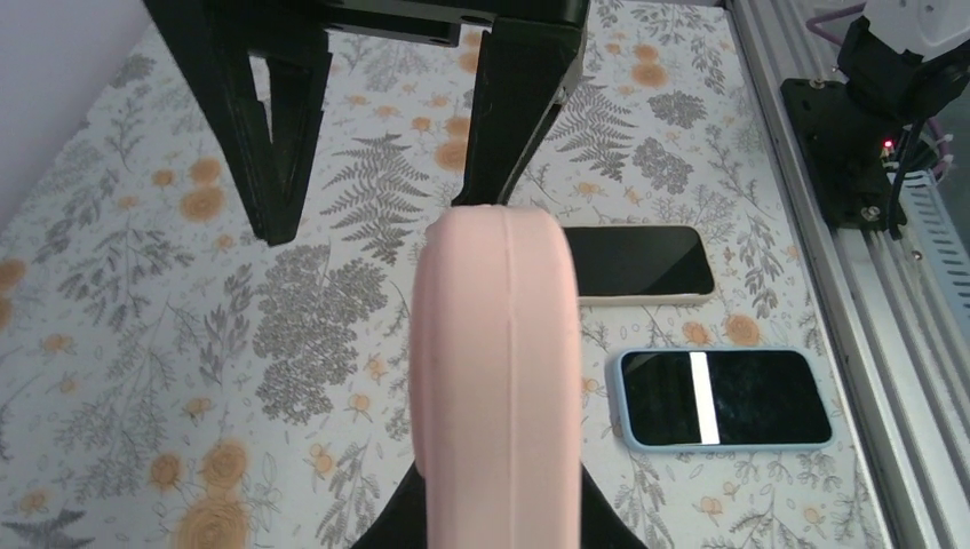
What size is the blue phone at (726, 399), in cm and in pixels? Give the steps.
True size ≈ 15.4 cm
Edge pixels: (612, 401), (820, 398)
Size in the image = √((820 - 612)² + (401 - 398)²) = 208 px
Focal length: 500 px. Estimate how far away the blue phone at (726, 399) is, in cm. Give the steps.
Distance = focal length · true size / size in the image = 500 · 15.4 / 208 = 37.0 cm
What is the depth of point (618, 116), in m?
0.525
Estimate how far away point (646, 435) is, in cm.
34.6
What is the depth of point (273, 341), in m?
0.385
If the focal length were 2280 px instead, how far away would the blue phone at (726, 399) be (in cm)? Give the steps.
Distance = focal length · true size / size in the image = 2280 · 15.4 / 208 = 168.8 cm
